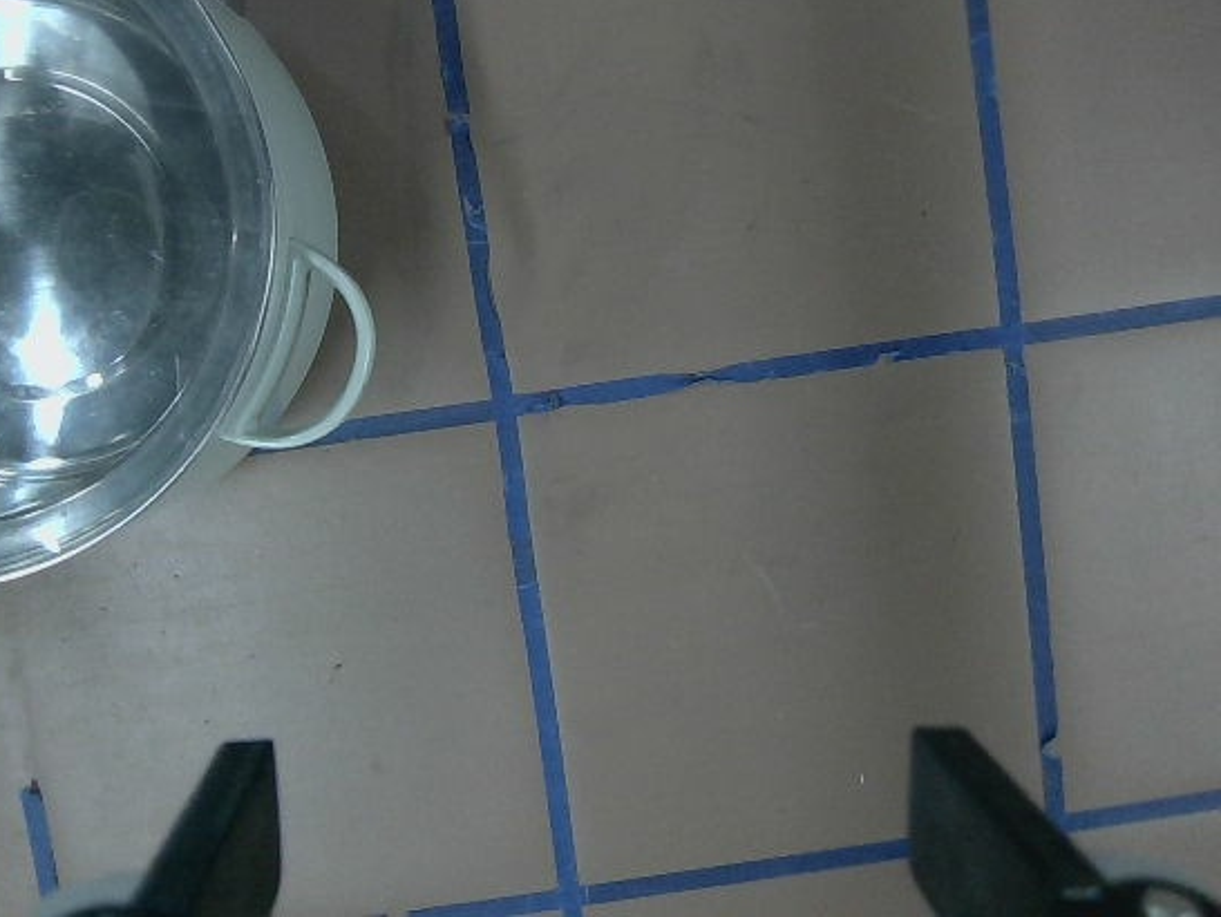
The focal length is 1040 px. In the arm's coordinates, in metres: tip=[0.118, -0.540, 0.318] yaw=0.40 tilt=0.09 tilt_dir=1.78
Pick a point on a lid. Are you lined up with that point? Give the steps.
Lid: at (30, 213)
Where the gripper would land: (528, 490)
Gap right in the image ≈ -0.201 m
Gap up in the image ≈ 0.125 m
Image right, in the arm's axes = (cos(yaw), sin(yaw)) = (cos(0.40), sin(0.40)) = (0.921, 0.389)
Image up, in the arm's axes = (-sin(yaw), cos(yaw)) = (-0.389, 0.921)
Move = gap right × image right + gap up × image up = -0.201 × (0.921, 0.389) + 0.125 × (-0.389, 0.921) = (-0.234, 0.037) m
Goal = tip + move = (0.118, -0.540) + (-0.234, 0.037) = (-0.116, -0.503) m
Length of the move = √((-0.234)² + 0.037²) = 0.237 m
Lined up (within 0.02 m)? 0.237 ≥ 0.02, so no
